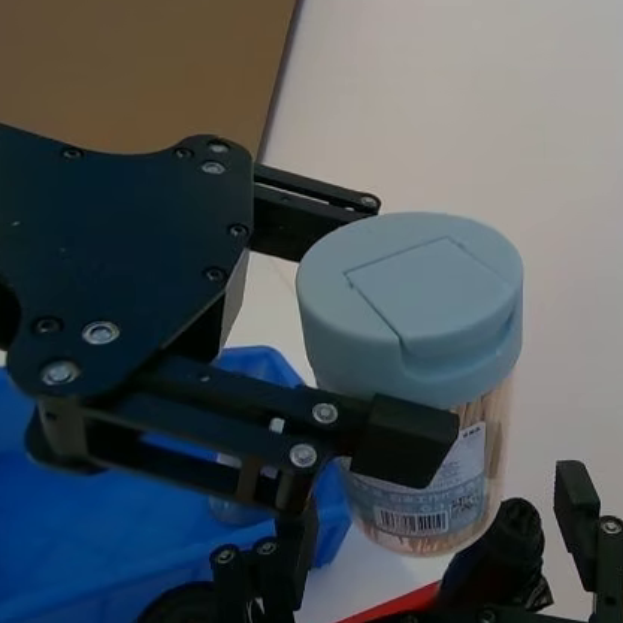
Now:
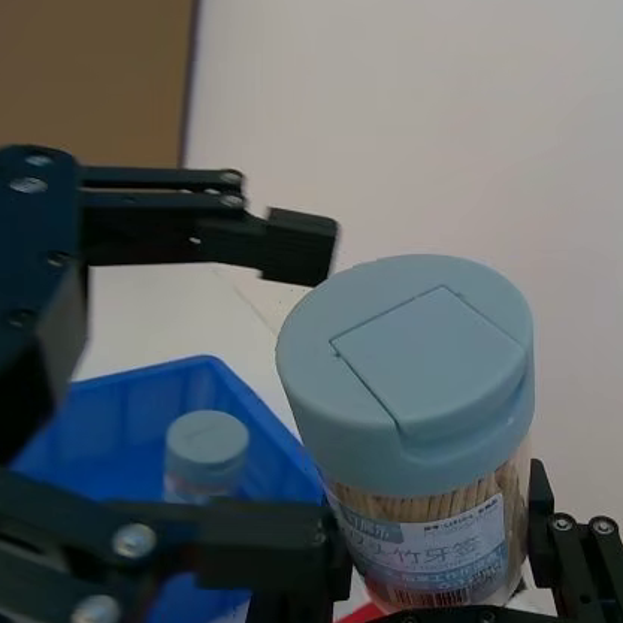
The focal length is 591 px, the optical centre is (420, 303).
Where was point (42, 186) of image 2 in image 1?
[222, 169]
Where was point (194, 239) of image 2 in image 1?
moved
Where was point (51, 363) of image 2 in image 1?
[224, 315]
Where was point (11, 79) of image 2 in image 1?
[122, 71]
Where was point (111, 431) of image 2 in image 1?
hidden
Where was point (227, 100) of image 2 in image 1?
[312, 110]
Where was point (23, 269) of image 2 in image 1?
[210, 239]
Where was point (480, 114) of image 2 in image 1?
[556, 149]
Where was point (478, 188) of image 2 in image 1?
[546, 219]
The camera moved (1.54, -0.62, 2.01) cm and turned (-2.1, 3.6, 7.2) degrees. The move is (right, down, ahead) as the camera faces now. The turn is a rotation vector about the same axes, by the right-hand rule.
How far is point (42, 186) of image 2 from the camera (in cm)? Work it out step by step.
In image 1: (222, 169)
Lens distortion: small
With the camera's turn undone = (222, 169) rotated by (2.1, -3.6, -7.2) degrees = (161, 172)
Parallax in x = 161 - 42 = 119 px
Pixels from centre = 161 - 420 = -259 px
Depth = (focal length * move right - pixels from centre * move ahead) / parallax = (591 * 1.54 - (-259) * 2.01) / 119 = (910.14 - (-520.59)) / 119 = 1430.73 / 119 = 12.0 cm
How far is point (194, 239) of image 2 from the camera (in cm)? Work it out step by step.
In image 1: it moved, so can't triangulate
Depth by eye ≈ 14.5 cm
